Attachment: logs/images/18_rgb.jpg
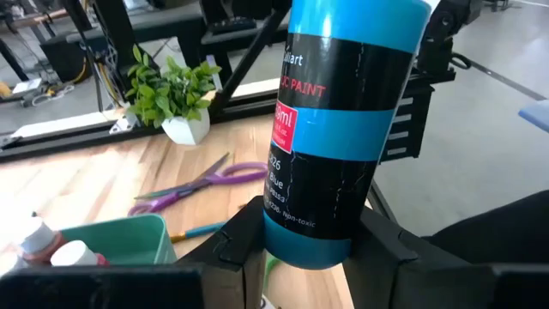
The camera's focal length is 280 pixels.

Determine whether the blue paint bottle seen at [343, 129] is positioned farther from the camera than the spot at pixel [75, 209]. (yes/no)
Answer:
No
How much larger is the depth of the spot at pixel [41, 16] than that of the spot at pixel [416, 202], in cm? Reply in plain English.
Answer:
The depth of the spot at pixel [41, 16] minus the depth of the spot at pixel [416, 202] comes out to 261.3 centimeters.
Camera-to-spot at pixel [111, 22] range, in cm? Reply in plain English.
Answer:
Along the camera's viewing axis, the spot at pixel [111, 22] is 44.2 centimeters out.
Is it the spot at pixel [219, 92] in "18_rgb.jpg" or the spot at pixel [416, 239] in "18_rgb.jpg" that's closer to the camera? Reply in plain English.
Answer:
Of the spot at pixel [219, 92] in "18_rgb.jpg" and the spot at pixel [416, 239] in "18_rgb.jpg", the one in front from the camera's view is the spot at pixel [416, 239] in "18_rgb.jpg".
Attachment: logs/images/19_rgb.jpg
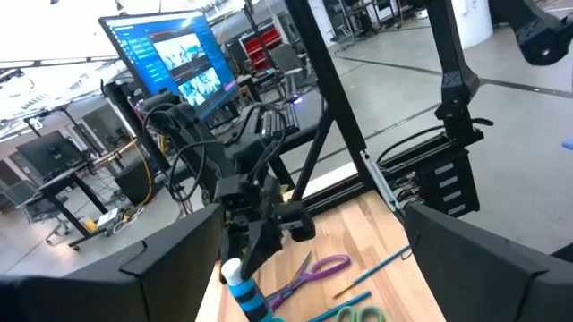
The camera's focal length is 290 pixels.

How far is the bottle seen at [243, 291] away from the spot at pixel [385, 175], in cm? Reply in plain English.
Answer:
Going straight from the bottle seen at [243, 291] to the spot at pixel [385, 175] covers 46.3 centimeters.
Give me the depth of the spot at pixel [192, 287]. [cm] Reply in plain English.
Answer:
In this image, the depth of the spot at pixel [192, 287] is roughly 8.1 centimeters.
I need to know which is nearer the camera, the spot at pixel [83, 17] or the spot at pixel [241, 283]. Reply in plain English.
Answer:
When the spot at pixel [83, 17] and the spot at pixel [241, 283] are compared by distance to the camera, the closer is the spot at pixel [241, 283].
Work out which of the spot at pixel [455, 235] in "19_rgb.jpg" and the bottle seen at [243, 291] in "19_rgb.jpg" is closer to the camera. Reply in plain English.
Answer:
Between the spot at pixel [455, 235] in "19_rgb.jpg" and the bottle seen at [243, 291] in "19_rgb.jpg", the one more in the foreground is the spot at pixel [455, 235] in "19_rgb.jpg".
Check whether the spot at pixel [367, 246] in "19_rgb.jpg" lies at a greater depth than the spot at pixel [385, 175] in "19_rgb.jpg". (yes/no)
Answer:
No
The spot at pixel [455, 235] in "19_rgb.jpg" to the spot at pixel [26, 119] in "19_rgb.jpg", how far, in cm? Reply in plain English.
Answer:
The distance of the spot at pixel [455, 235] in "19_rgb.jpg" from the spot at pixel [26, 119] in "19_rgb.jpg" is about 590.3 centimeters.
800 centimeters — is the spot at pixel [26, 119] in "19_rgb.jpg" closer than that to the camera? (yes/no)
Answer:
Yes
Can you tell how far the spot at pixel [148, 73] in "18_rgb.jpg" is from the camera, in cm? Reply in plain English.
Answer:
In camera coordinates, the spot at pixel [148, 73] in "18_rgb.jpg" has a depth of 45.4 centimeters.
